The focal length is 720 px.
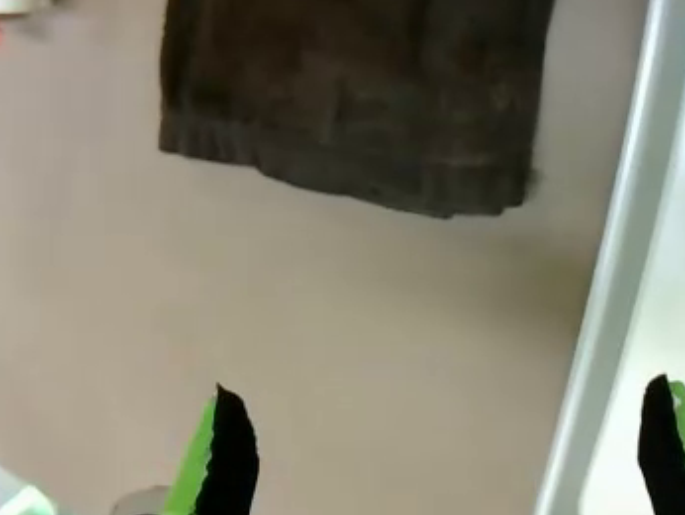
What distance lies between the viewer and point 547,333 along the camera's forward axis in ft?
0.899

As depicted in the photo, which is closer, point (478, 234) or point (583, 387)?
point (583, 387)

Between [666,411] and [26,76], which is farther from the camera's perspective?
[26,76]

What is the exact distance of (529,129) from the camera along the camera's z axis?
251mm

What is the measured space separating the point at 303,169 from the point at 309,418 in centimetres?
12.2

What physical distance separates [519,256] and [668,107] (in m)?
0.081

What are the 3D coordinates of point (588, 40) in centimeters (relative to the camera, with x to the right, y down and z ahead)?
(8.6, -7.6, 23.6)

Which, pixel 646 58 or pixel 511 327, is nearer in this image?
pixel 646 58

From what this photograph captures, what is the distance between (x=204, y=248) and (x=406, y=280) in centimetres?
10.1

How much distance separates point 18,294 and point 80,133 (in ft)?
0.395

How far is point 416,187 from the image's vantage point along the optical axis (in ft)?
0.880

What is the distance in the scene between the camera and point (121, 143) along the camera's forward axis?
0.342 metres

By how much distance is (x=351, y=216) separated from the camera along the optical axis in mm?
297

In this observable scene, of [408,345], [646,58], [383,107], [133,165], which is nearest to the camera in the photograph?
[646,58]

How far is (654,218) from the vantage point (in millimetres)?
236

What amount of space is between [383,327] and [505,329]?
0.053 metres

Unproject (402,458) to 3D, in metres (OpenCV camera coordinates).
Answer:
(0.026, 0.092, 0.321)

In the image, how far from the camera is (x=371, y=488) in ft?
1.096

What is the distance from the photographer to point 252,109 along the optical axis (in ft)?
0.944

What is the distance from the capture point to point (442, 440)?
12.15 inches

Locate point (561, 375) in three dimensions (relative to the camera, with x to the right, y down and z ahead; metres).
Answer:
(0.086, 0.048, 0.276)

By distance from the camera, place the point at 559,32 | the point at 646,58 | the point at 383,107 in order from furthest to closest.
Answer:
the point at 383,107
the point at 559,32
the point at 646,58

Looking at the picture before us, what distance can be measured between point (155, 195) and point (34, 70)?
10.4cm
